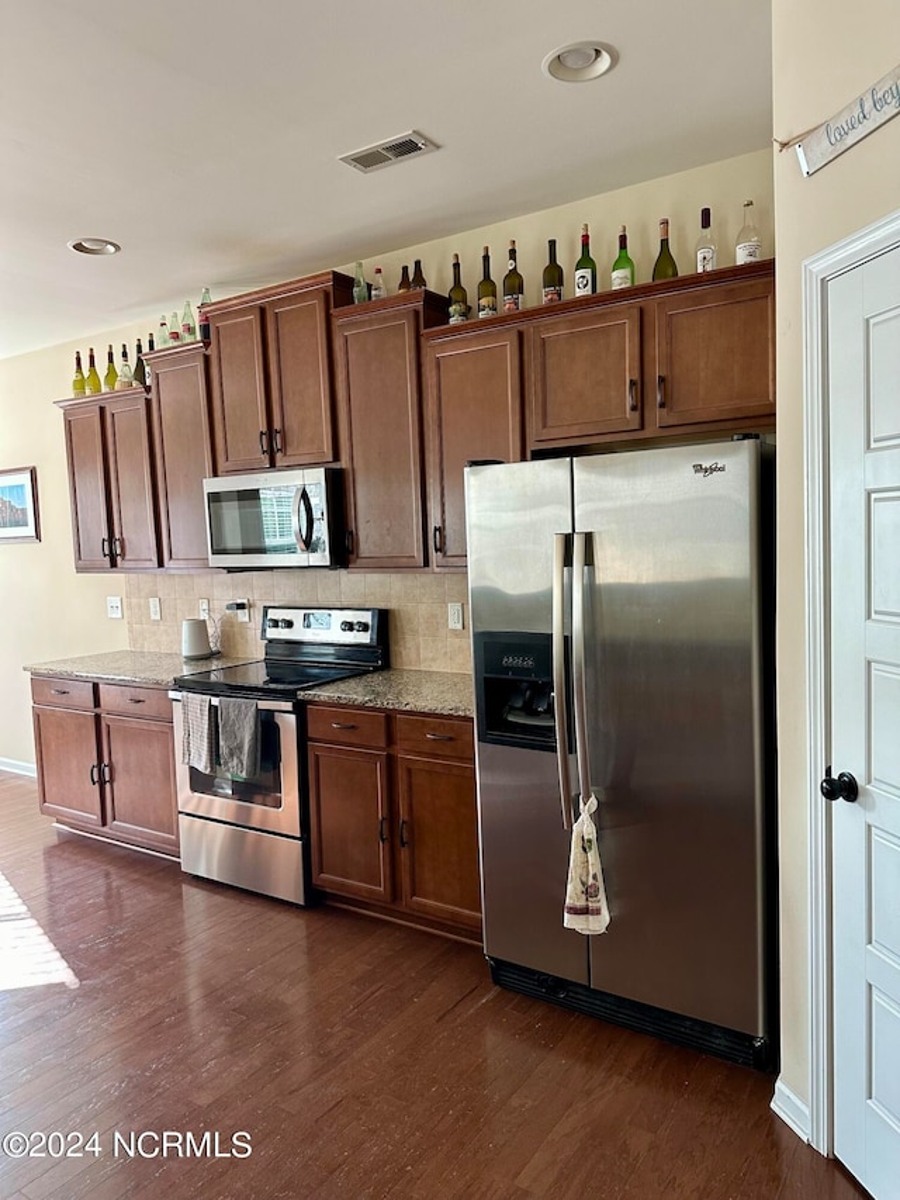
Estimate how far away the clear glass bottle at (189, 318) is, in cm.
406.2
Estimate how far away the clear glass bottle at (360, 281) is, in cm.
337.1
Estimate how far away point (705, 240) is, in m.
2.562
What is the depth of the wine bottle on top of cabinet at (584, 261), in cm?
279.5
